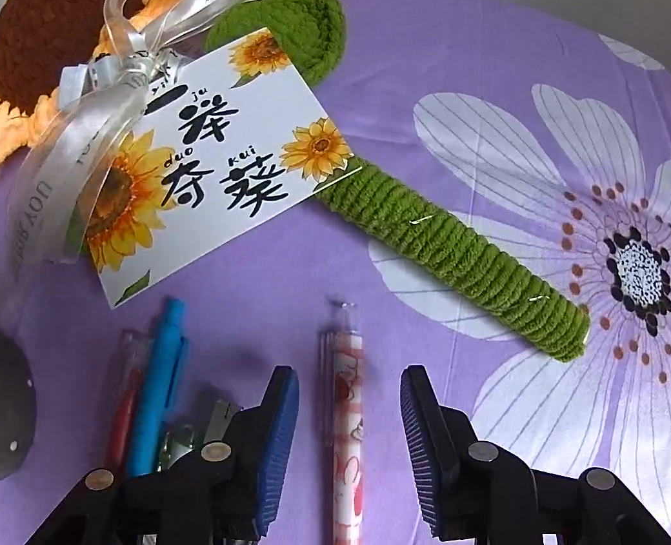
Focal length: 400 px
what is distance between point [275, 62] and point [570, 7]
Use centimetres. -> 47.7 cm
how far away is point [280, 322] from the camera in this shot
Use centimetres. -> 15.1 cm
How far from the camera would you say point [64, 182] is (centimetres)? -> 12.0 cm
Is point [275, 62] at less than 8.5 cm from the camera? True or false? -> False
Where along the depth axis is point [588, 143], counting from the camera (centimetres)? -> 18.2 cm
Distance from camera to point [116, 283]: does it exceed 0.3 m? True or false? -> False
